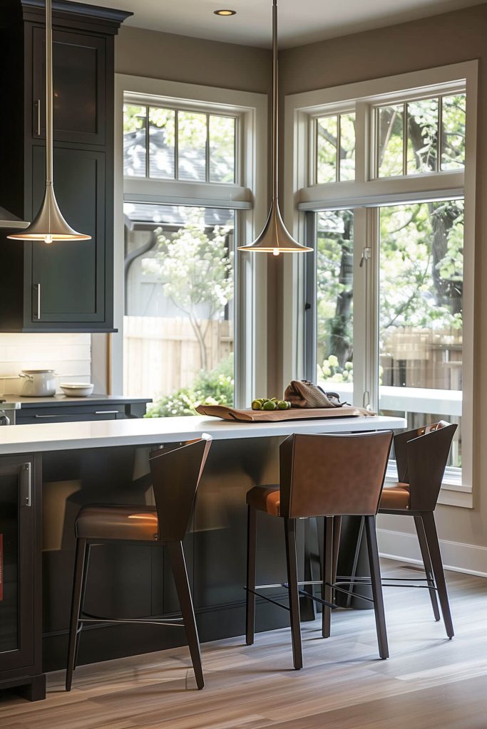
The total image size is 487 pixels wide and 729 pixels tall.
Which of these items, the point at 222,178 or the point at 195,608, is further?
the point at 222,178

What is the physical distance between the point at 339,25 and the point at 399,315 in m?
1.83

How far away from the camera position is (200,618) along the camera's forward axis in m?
4.10

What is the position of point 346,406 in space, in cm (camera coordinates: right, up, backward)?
(50, -20, -473)

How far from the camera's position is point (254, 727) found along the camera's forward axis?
320cm

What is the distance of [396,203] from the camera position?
5930 millimetres

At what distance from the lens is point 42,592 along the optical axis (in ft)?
11.9

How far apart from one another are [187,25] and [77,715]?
425cm

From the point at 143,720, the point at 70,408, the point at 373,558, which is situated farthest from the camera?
the point at 70,408

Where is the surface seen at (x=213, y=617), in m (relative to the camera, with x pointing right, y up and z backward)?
(-0.13, -1.09, -4.15)

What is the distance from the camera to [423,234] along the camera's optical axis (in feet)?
19.2

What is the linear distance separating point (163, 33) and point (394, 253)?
2017 millimetres

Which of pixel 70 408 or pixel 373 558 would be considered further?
pixel 70 408

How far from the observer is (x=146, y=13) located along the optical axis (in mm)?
5707

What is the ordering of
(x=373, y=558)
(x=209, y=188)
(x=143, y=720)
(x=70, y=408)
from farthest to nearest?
(x=209, y=188) > (x=70, y=408) > (x=373, y=558) > (x=143, y=720)

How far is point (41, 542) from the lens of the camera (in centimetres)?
355

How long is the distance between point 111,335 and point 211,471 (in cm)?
212

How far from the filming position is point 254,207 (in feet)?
21.6

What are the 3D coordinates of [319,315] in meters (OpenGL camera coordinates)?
(0.51, 0.33, -6.54)

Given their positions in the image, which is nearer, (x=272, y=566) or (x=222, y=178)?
(x=272, y=566)

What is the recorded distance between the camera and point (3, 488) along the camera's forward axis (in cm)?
341

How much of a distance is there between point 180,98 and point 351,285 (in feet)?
5.34

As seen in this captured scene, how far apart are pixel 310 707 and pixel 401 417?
9.56 feet
